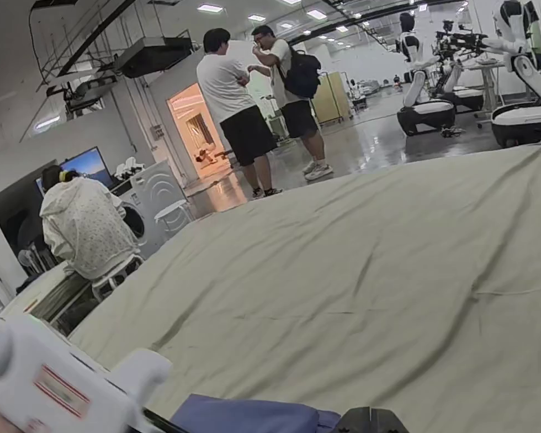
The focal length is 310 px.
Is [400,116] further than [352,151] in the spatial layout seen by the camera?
No

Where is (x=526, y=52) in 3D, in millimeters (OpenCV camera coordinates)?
(1746, -1388, 1638)

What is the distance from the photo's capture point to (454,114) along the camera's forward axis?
3342 mm

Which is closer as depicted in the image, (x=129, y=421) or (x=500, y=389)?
(x=129, y=421)

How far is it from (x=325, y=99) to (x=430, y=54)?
4.49 m

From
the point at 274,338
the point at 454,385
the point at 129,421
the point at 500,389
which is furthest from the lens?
the point at 274,338

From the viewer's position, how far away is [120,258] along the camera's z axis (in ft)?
5.47

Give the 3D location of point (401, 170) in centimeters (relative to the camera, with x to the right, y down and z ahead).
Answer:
(42.5, -16.6, 98.9)

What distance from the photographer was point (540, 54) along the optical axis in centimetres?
168.6

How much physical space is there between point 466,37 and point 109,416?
266.8 centimetres

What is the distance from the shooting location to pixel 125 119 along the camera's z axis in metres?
7.78

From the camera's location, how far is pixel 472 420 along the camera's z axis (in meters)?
0.20

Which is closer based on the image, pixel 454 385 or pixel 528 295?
pixel 454 385

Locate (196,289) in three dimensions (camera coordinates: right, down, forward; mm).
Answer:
(-192, 175, 782)

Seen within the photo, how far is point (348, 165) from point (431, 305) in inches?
127.19

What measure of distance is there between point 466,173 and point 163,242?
2748 millimetres

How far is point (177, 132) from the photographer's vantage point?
27.238 ft

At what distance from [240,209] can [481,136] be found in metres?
2.78

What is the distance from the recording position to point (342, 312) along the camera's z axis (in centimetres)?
44.8

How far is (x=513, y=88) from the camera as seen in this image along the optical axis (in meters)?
3.95

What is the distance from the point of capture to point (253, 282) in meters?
0.68

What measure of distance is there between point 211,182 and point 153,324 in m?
6.28

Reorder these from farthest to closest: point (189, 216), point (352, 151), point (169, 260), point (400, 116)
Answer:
point (352, 151) → point (400, 116) → point (189, 216) → point (169, 260)
